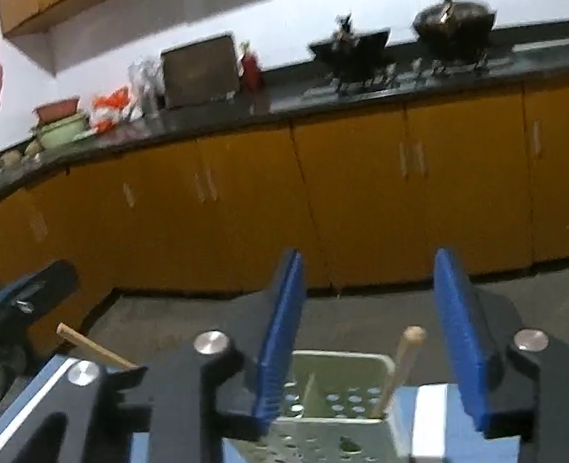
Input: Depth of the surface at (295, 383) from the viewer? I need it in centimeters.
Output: The camera is 34.8 centimeters from the surface at (295, 383).
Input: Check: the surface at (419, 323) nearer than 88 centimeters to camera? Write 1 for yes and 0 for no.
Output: 0
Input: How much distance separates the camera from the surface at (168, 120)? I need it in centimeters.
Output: The surface at (168, 120) sits about 185.0 centimeters away.
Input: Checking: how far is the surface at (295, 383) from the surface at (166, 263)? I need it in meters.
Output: I'd say 1.677 meters.
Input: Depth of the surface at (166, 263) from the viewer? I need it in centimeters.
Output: That's 193.5 centimeters.
